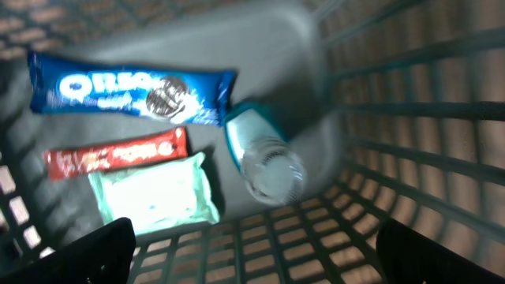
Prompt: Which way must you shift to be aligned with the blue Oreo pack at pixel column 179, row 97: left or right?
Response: left

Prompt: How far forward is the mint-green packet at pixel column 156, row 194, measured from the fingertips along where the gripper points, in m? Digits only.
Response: 0.152

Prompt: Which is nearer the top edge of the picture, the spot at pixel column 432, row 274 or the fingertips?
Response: the fingertips

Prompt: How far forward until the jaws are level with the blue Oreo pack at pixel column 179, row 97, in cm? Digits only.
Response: 18.7

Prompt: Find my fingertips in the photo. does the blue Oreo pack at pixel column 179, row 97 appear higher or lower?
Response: higher

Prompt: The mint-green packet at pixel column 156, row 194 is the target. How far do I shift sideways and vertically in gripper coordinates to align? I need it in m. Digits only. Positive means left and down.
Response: (0.105, 0.100)

